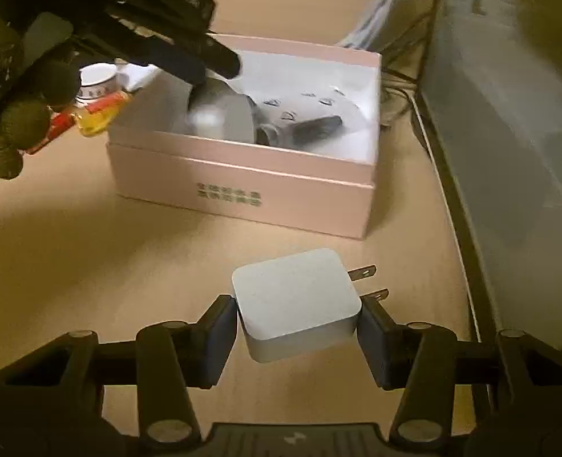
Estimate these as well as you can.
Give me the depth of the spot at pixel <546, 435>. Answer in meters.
Its depth is about 0.051 m.

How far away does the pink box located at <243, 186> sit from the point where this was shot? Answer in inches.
The camera is 11.8 in from the pink box located at <243, 186>.

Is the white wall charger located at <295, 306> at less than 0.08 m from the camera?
no

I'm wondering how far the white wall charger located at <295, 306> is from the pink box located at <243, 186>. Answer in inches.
Close to 7.2 in.

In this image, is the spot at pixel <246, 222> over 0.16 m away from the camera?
yes

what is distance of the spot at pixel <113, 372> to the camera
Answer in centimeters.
The depth is 8.1 cm.

